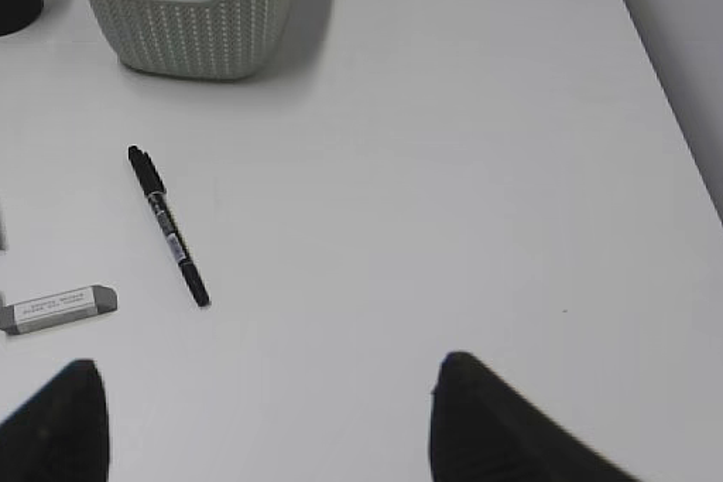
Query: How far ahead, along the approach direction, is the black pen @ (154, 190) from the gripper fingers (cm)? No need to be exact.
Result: 33 centimeters
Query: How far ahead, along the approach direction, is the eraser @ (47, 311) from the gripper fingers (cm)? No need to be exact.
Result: 25 centimeters
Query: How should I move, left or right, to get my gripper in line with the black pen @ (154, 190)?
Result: left
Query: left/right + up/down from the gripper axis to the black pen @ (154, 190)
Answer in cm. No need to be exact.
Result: left by 7 centimeters, then down by 7 centimeters
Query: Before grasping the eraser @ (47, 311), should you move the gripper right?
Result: no
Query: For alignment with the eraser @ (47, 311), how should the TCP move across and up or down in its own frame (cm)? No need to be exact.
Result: left by 12 centimeters, then down by 11 centimeters
